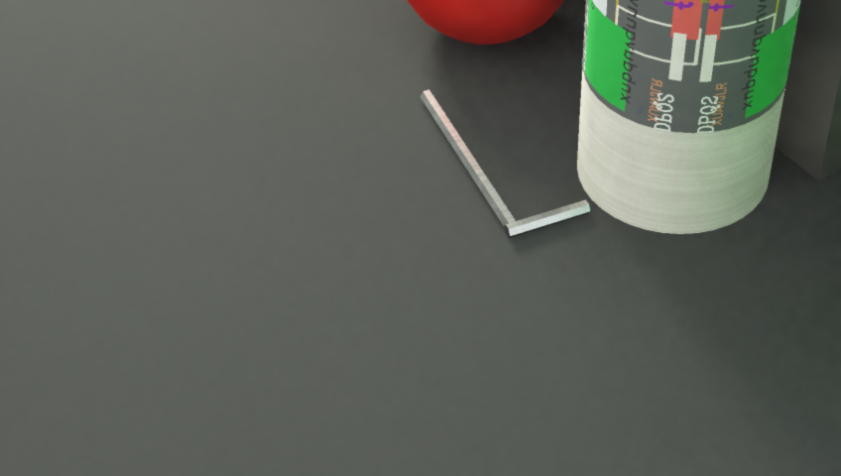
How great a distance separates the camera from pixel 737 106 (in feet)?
1.394

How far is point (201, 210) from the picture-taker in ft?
1.545

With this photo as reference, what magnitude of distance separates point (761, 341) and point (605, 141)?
0.074 m

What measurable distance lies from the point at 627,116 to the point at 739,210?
0.051 metres

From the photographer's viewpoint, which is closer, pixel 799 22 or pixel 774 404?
pixel 774 404

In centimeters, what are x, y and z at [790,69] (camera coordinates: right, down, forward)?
(11.3, -5.1, 46.1)

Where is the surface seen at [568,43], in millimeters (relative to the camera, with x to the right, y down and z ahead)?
(51, -68, 526)

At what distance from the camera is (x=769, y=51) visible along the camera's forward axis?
41.6 cm

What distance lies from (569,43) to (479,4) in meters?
0.047

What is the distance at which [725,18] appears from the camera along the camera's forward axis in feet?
1.317

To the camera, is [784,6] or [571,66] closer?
[784,6]

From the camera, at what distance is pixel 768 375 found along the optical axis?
1.368 feet

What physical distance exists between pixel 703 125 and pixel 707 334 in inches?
2.32

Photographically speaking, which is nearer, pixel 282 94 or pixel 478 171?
pixel 478 171

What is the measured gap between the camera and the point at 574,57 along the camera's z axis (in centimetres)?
52.0

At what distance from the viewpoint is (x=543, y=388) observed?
0.416 m

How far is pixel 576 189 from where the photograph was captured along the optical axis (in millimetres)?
473

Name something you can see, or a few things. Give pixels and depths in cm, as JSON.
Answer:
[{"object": "hex key", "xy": [488, 187], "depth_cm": 46.9}]
